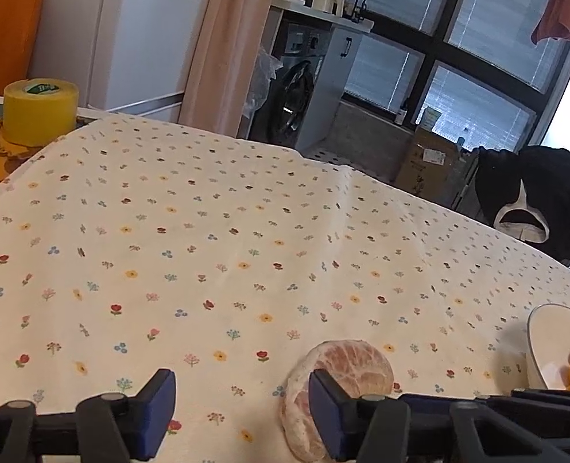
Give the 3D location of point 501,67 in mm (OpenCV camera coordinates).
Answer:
(1395, -1069, 2344)

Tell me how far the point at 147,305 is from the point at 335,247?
0.567 ft

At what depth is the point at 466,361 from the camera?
28.8cm

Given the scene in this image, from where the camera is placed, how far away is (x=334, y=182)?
45.0 cm

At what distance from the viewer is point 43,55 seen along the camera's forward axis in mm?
818

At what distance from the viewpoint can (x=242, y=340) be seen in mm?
238

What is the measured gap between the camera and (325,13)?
5.539 feet

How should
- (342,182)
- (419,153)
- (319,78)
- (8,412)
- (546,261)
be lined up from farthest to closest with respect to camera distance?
(419,153)
(319,78)
(546,261)
(342,182)
(8,412)

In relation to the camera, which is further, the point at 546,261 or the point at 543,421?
the point at 546,261

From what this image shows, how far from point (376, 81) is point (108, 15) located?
2274 millimetres

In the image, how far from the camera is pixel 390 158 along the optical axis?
273.4 cm

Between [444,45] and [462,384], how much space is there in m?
2.690

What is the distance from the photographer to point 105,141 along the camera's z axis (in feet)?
1.266

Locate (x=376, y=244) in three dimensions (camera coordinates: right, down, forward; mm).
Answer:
(85, 11, 391)

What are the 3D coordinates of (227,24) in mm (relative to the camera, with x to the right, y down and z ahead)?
(-146, -577, 1083)

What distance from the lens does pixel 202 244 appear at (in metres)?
0.302

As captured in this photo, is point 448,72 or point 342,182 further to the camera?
point 448,72

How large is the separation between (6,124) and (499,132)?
9.239 feet

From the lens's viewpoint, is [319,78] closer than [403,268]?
No

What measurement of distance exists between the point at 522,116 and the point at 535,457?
9.523 feet

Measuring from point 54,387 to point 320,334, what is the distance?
6.39 inches

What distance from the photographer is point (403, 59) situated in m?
2.603

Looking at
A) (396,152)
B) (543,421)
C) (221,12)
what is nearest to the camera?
(543,421)
